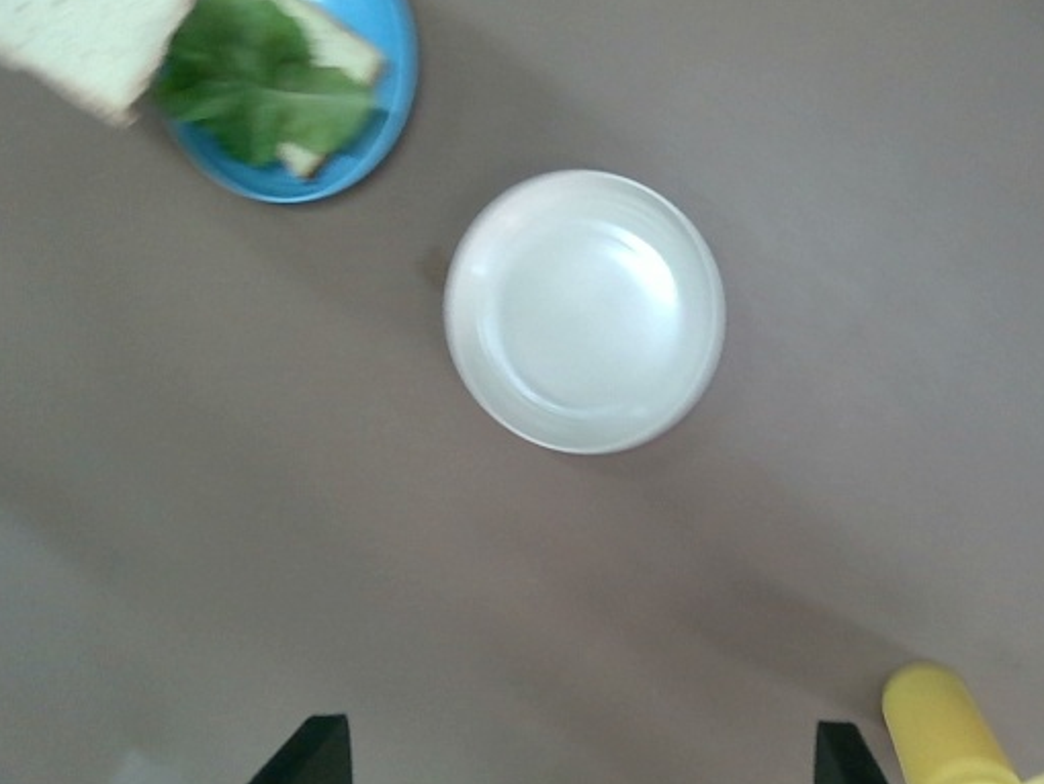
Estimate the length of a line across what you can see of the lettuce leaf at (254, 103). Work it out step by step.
Real size ~ 10.5 cm
Edge pixels: (224, 149), (302, 31)
Size in pixels = sqrt((302 - 224)**2 + (149 - 31)**2) = 141 px
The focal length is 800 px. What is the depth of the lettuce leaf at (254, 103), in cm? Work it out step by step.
Depth = focal length * real size / size in pixels = 800 * 10.5 / 141 = 59.6 cm
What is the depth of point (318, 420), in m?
0.636
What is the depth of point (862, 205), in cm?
55.3
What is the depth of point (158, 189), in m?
0.626
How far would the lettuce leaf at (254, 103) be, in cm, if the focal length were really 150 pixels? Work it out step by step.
Depth = focal length * real size / size in pixels = 150 * 10.5 / 141 = 11.2 cm
